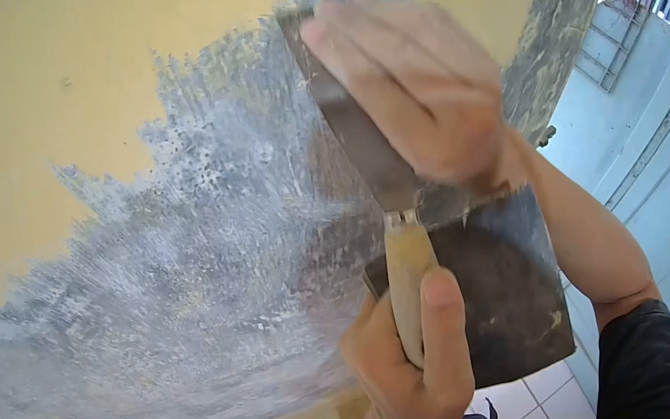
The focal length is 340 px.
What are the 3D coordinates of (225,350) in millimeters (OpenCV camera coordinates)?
(-155, 188, 423)

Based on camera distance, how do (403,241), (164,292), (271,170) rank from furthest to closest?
(164,292) > (271,170) > (403,241)

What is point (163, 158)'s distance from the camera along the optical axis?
0.192 meters

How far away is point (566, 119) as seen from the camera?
1188mm

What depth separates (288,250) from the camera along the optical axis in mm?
321

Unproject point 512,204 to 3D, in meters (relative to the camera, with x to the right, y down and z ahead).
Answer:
(0.102, -0.005, 0.178)

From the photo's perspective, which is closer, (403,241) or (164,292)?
(403,241)

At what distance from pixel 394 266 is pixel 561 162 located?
1.495m

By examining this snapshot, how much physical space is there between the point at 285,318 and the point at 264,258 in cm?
14.8

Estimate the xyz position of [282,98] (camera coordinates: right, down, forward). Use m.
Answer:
(-0.033, -0.068, 0.202)

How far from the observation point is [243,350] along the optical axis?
1.459 ft

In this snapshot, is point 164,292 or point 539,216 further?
point 164,292

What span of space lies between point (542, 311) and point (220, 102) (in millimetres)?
241

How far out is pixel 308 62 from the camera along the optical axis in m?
0.160

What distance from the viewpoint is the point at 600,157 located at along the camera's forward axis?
1.058m

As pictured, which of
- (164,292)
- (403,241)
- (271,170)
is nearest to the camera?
(403,241)

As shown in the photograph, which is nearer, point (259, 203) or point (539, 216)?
point (539, 216)

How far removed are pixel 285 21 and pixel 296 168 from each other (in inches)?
4.52

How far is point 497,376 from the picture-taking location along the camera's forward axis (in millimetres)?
208

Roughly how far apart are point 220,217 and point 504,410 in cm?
165.2

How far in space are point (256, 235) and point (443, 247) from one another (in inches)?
6.31

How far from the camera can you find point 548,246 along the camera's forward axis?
0.180 m

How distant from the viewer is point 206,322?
1.147ft
